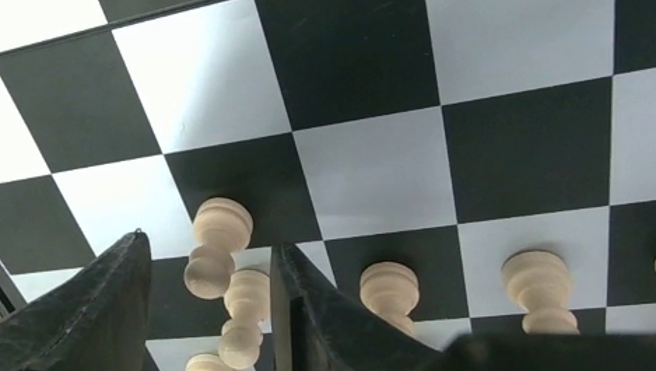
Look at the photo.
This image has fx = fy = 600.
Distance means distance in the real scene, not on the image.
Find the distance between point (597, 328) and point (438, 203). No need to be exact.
0.06 m
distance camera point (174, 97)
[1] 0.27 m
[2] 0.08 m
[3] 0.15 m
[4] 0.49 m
3
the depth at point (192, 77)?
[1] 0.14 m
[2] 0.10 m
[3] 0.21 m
1
